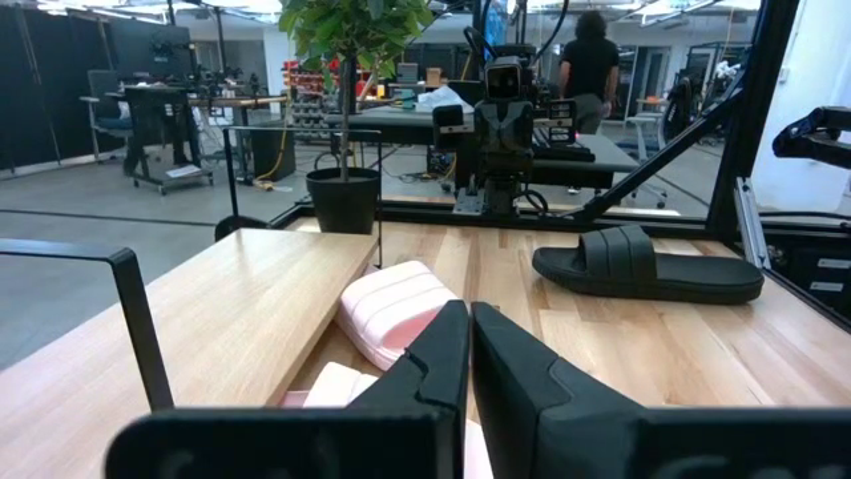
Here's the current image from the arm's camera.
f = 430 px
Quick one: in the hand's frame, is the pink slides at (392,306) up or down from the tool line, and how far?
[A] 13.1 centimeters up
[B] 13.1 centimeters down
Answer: B
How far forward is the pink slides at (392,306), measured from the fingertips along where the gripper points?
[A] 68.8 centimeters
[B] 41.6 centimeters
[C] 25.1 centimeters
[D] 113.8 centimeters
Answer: C
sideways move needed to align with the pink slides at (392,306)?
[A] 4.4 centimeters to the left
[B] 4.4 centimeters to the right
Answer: A
